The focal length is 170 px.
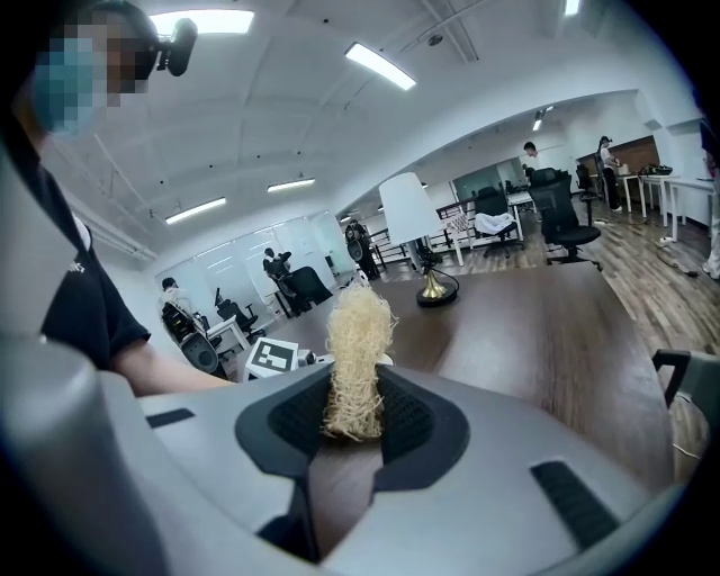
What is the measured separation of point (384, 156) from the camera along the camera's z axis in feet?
11.69

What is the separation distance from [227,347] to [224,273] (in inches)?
71.34

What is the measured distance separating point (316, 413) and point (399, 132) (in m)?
4.59

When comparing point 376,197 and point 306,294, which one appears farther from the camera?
point 376,197

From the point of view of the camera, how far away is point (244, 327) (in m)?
3.20

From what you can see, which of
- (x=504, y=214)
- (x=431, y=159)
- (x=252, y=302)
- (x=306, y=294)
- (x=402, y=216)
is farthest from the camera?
(x=252, y=302)

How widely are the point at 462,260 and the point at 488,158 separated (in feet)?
10.03

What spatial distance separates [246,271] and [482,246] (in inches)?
219.08

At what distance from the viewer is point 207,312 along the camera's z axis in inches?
130.87

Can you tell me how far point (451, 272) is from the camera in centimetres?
250.0

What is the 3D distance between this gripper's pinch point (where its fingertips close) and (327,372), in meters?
0.02

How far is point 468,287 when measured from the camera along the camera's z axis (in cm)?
50.1

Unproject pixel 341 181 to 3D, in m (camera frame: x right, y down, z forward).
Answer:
(-0.507, -3.166, 4.819)

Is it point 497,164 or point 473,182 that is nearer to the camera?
point 497,164

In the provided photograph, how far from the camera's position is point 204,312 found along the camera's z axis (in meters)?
3.28

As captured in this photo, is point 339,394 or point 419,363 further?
point 419,363

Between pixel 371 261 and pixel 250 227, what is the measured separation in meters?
3.46

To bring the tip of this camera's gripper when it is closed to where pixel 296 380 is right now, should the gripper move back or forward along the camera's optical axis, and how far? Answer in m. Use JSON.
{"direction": "back", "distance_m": 0.035}

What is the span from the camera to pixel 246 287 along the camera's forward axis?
3.94m

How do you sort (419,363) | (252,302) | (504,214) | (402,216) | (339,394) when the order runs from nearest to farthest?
1. (339,394)
2. (419,363)
3. (402,216)
4. (504,214)
5. (252,302)

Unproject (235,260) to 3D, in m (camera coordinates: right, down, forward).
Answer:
(-3.190, -0.595, 3.865)

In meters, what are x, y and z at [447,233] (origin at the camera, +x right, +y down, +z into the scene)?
(2.008, -1.118, 3.474)

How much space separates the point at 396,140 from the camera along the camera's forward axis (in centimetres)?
313.3

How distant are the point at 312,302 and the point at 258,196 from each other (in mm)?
4369

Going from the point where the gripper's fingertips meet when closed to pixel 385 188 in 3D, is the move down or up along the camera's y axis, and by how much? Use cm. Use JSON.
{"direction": "up", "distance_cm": 32.0}

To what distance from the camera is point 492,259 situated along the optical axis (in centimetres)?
229.0

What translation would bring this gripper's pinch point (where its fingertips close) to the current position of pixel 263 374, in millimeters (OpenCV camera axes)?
(-105, 56, 67)
